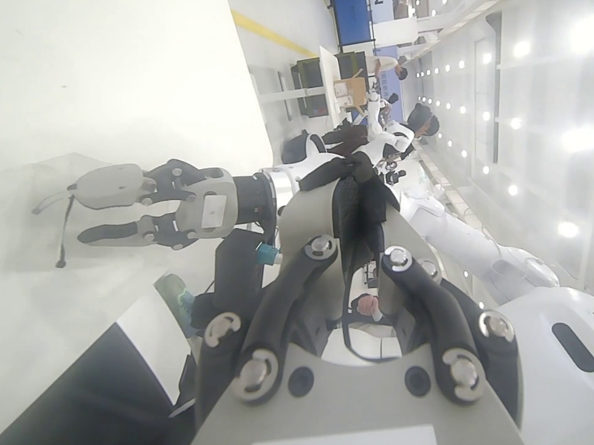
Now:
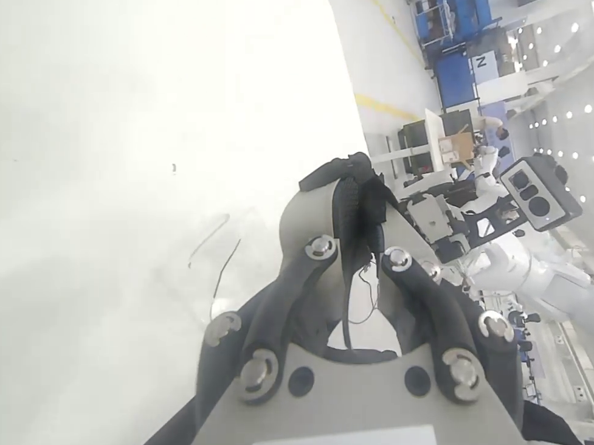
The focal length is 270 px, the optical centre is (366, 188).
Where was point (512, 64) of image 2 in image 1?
[406, 7]
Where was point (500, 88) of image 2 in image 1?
[394, 32]
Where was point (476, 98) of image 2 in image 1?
[372, 39]
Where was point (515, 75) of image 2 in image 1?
[408, 20]
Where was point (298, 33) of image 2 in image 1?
out of view
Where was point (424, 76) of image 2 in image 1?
[319, 3]
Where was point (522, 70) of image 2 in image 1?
[414, 16]
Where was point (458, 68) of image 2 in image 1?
[356, 2]
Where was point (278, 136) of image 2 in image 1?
[135, 76]
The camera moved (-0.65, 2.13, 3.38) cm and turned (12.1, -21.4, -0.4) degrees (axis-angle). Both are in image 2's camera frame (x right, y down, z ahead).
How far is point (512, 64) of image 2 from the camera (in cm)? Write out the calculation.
Same point in image 1: (406, 7)
Lens distortion: small
With the camera's turn undone = (406, 7) rotated by (-12.1, 21.4, 0.4) degrees = (510, 64)
Shift in x = 510 - 512 = -2 px, too small to triangulate
Estimated depth ~ 582.9 cm
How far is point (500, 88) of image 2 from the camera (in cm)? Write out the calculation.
Same point in image 1: (394, 32)
Lens distortion: small
With the camera's turn undone = (394, 32) rotated by (-12.1, 21.4, 0.4) degrees = (498, 89)
Shift in x = 498 - 500 = -2 px, too small to triangulate
Estimated depth ~ 591.2 cm
